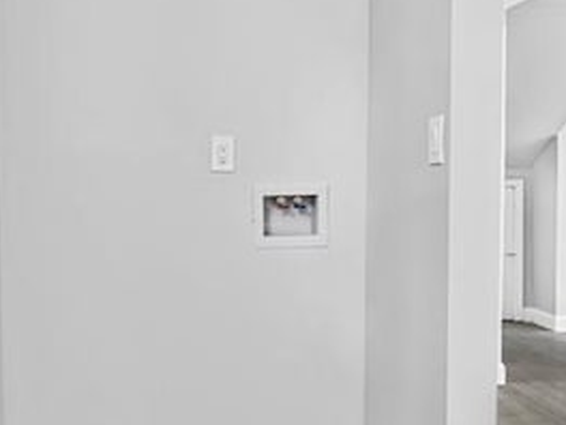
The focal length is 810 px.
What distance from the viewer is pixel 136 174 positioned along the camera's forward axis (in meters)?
2.84

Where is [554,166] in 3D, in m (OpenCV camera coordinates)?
(2.12, -0.37, 6.89)

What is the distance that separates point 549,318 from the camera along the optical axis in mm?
6789

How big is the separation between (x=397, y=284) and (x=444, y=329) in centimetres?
43

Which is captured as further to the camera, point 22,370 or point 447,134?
point 22,370

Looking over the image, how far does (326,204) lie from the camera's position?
2.93m

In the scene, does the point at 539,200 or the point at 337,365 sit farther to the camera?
the point at 539,200

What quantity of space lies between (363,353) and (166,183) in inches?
36.7

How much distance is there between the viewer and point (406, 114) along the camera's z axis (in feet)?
8.31

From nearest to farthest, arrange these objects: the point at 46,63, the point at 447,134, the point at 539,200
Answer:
the point at 447,134 → the point at 46,63 → the point at 539,200

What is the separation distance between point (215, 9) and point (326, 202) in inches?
31.0

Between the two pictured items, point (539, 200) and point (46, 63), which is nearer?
point (46, 63)

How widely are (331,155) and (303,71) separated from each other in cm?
31

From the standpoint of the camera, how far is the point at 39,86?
2.77 meters

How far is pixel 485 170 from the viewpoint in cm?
217

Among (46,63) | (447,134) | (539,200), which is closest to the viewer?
(447,134)

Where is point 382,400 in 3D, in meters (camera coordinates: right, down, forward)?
(0.32, 0.62, 2.77)

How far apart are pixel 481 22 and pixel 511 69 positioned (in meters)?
4.01

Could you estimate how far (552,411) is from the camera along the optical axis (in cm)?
433

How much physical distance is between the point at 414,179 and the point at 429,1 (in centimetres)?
51

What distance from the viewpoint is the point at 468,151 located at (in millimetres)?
2151

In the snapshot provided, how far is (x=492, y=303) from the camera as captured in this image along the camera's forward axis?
7.19 feet

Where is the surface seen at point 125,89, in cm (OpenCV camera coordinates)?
(-56, -44, 281)
